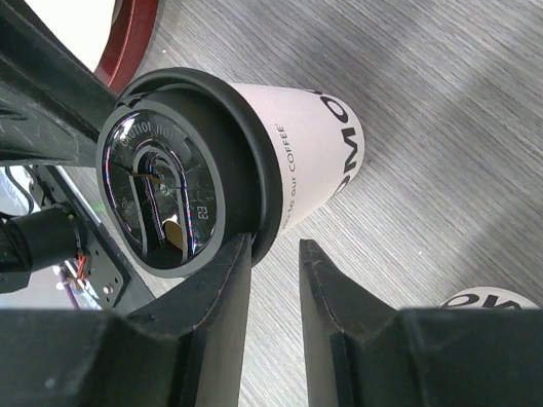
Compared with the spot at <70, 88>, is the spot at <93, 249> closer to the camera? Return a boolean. False
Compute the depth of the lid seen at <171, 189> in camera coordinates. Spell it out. Sixteen centimetres.
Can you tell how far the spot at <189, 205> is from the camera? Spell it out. Fifteen centimetres.
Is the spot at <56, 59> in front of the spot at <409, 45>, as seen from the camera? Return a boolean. True
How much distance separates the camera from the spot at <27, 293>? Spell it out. Sixty-one centimetres.
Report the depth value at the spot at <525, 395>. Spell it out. Three centimetres.
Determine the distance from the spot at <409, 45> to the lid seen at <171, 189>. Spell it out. Fourteen centimetres.
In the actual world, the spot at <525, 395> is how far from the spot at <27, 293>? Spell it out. Seventy-one centimetres.
